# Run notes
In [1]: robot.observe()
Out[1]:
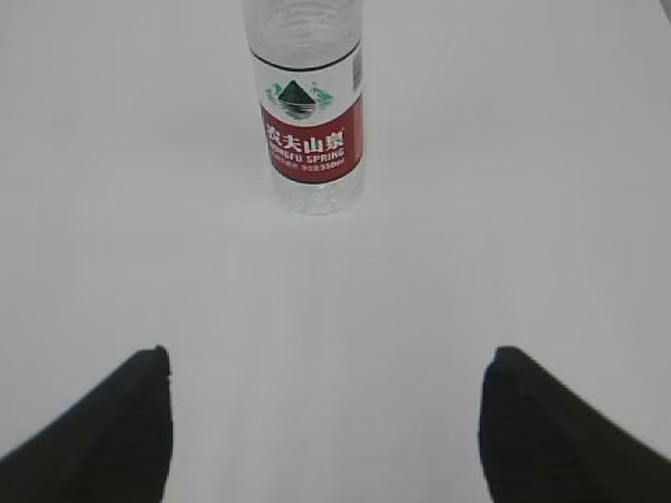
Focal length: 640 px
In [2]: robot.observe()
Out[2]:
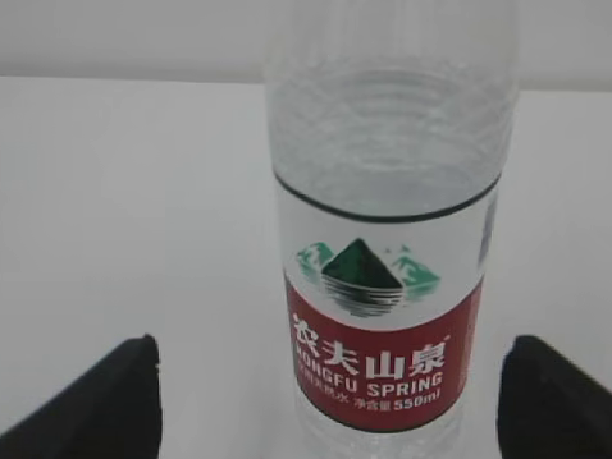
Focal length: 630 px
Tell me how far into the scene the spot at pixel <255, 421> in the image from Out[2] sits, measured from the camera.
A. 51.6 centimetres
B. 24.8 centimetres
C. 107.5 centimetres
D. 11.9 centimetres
B. 24.8 centimetres

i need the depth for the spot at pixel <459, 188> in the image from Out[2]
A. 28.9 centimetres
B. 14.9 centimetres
B. 14.9 centimetres

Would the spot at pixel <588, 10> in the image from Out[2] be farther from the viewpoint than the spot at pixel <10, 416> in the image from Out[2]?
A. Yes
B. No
A. Yes

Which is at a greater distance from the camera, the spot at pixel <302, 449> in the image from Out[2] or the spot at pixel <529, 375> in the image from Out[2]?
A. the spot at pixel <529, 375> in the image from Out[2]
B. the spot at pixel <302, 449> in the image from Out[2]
B. the spot at pixel <302, 449> in the image from Out[2]

